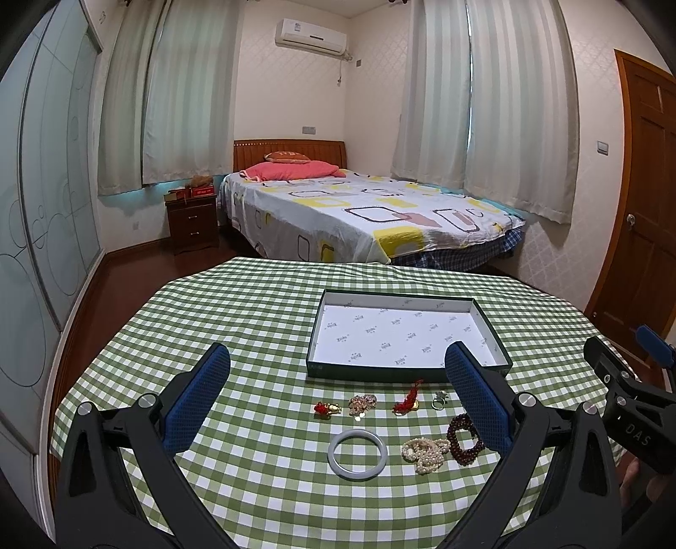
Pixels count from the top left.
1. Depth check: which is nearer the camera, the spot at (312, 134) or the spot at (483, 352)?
spot at (483, 352)
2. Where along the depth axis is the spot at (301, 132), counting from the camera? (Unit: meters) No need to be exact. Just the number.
2.6
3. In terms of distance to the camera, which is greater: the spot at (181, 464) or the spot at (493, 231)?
spot at (493, 231)
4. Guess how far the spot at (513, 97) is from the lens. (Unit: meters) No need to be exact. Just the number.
1.2
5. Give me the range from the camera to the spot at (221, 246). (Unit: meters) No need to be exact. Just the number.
2.2
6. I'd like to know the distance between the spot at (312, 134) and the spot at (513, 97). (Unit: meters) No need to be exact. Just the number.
2.1
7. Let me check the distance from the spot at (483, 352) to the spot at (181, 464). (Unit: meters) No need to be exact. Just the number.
0.5
